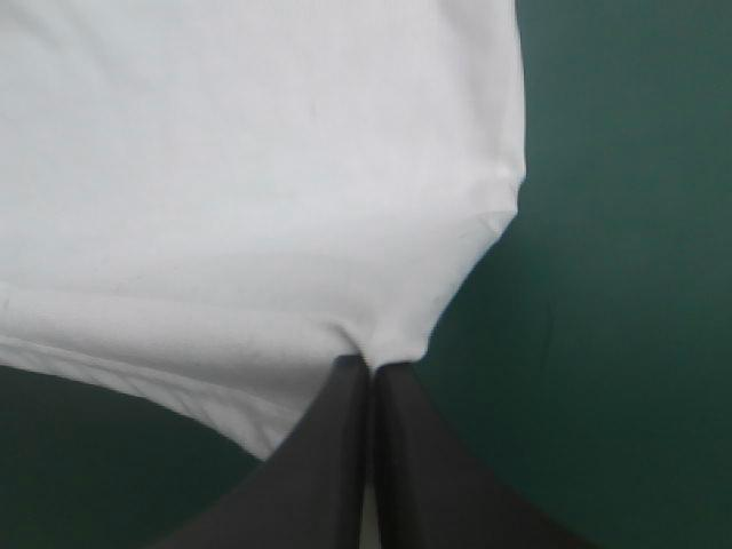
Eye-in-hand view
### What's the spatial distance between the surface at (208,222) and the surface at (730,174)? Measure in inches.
about 8.5 inches

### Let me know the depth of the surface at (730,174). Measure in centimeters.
about 22.3 centimeters

